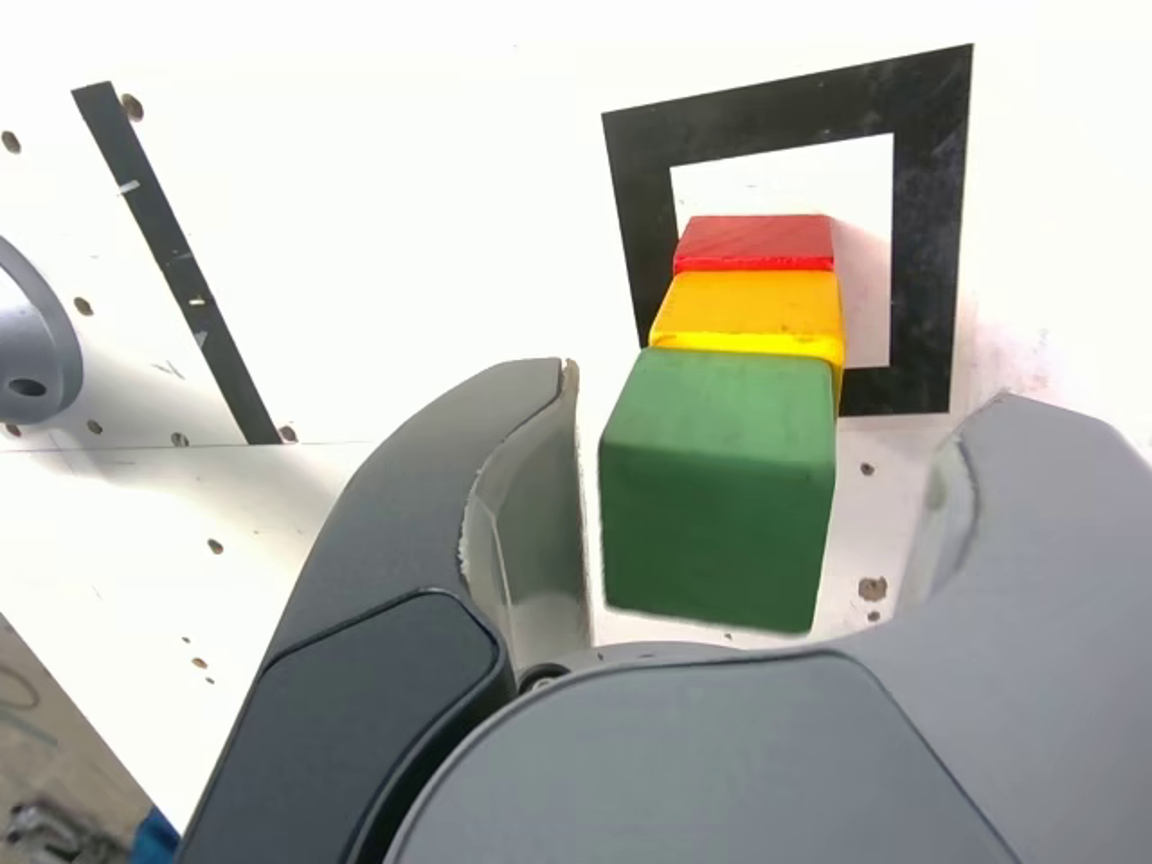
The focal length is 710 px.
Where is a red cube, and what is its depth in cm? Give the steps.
Pixel: (755, 243)
Edges: (677, 245), (833, 242)
Size in pixels = √((833 − 677)² + (245 − 242)²) = 156 px
True size ≈ 4.0 cm
Distance = focal length × true size ÷ size in pixels = 710 × 4.0 ÷ 156 = 18.2 cm
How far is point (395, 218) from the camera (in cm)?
24.1
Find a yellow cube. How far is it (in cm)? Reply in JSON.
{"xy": [747, 315], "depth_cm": 15.1}
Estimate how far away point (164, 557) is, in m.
0.388
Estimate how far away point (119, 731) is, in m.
0.524
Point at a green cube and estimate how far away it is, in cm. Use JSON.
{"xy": [722, 485], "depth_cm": 11.2}
